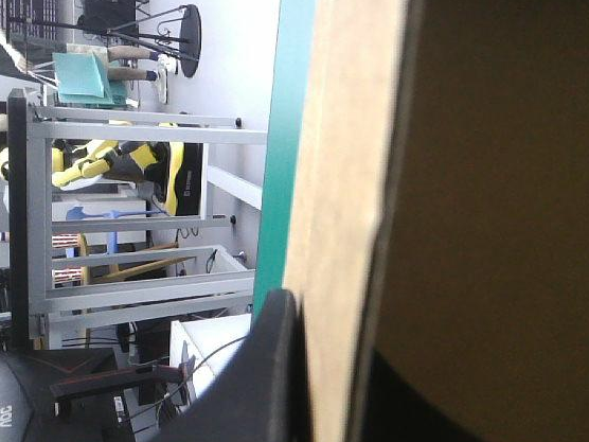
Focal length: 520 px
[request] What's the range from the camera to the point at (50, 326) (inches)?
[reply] Roughly 73.7 inches
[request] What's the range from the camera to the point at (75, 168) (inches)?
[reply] Roughly 106.1 inches
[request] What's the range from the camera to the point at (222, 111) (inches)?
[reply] Roughly 119.2 inches
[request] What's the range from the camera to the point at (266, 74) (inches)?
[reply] Roughly 97.1 inches
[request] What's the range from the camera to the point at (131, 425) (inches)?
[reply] Roughly 59.7 inches
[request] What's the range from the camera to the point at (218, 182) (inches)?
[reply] Roughly 111.3 inches
